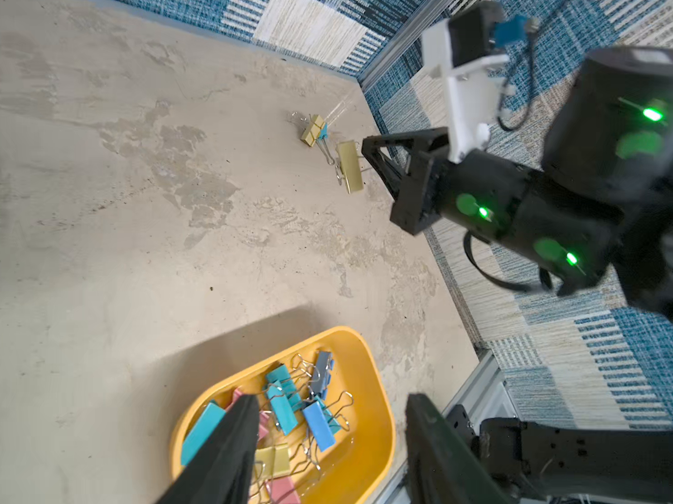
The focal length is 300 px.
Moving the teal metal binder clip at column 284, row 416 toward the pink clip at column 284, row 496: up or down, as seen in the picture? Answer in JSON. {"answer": "down"}
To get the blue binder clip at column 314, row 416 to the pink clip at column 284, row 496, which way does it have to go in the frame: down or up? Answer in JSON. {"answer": "down"}
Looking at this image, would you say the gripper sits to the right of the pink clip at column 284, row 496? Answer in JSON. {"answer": true}
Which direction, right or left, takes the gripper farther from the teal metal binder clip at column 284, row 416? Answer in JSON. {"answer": "right"}
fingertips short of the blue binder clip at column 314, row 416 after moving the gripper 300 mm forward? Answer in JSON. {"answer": false}
